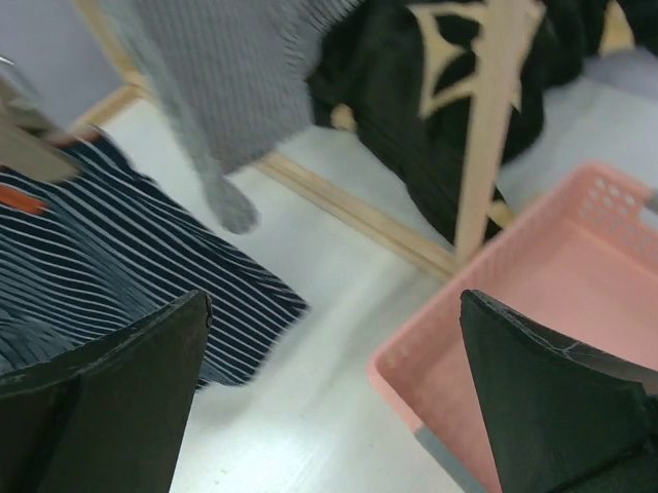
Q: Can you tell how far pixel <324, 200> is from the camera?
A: approximately 0.52 m
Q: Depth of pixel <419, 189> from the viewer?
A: approximately 0.50 m
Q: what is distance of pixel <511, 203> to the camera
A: approximately 0.49 m
